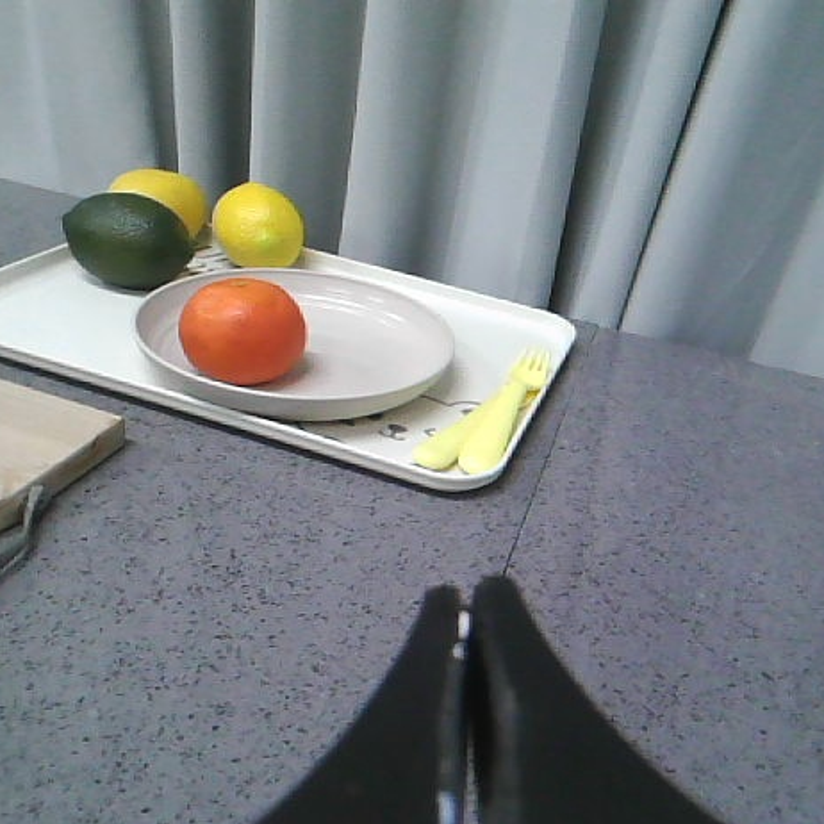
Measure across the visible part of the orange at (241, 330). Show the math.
True span ≈ 7.1 cm
Opposite edges: (179, 330), (305, 330)
Span in pixels = 305 − 179 = 126 px
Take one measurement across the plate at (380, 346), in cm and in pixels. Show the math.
True span ≈ 19.5 cm
Opposite edges: (135, 335), (452, 355)
Span in pixels = √((452 − 135)² + (355 − 335)²) = 318 px
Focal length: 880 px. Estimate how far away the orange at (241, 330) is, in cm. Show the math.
Distance = focal length × true span / span in pixels = 880 × 7.1 / 126 = 49.6 cm
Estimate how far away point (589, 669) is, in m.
0.370
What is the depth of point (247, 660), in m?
0.348
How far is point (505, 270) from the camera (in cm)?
73.3
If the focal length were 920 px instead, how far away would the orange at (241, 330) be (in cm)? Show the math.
Distance = focal length × true span / span in pixels = 920 × 7.1 / 126 = 51.8 cm
